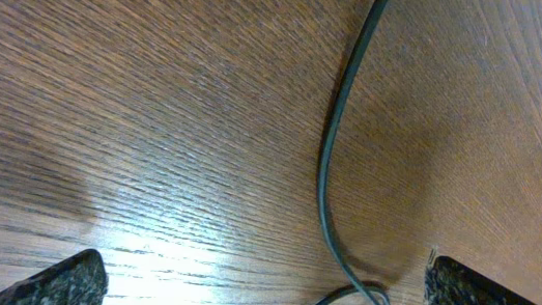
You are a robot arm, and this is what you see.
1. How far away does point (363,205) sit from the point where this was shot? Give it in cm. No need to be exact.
Looks like 16 centimetres.
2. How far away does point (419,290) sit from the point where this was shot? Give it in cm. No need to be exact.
Looks like 24 centimetres.
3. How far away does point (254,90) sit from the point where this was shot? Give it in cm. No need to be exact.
Looks like 11 centimetres.
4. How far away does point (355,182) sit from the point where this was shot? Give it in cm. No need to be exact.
Looks like 15 centimetres.
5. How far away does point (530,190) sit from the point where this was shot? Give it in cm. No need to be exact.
Looks like 24 centimetres.
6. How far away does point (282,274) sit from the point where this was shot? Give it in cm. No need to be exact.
Looks like 16 centimetres.
